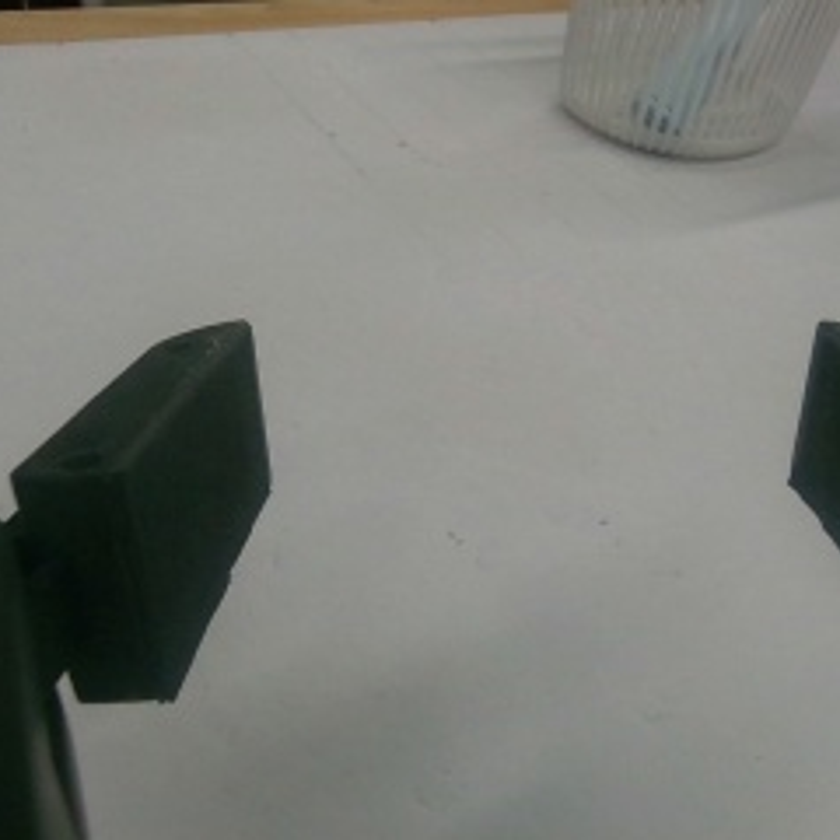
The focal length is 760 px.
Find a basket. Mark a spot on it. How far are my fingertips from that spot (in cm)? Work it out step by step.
Where the fingertips would meet: pixel (527, 387), depth ≈ 10.8 cm
Basket: pixel (705, 78), depth ≈ 32.9 cm
Forward = object depth − fingertip depth = 32.9 − 10.8 = 22.1 cm
Right of the fingertips ≈ 8.7 cm
Down from the fingertips ≈ -14.4 cm
Straight-line distance = √(forward² + right² + down²) = √(22.1² + 8.7² + (-14.4)²) = 27.8 cm
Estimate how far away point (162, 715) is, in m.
0.147
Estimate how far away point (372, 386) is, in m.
0.221
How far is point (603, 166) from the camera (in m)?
0.345
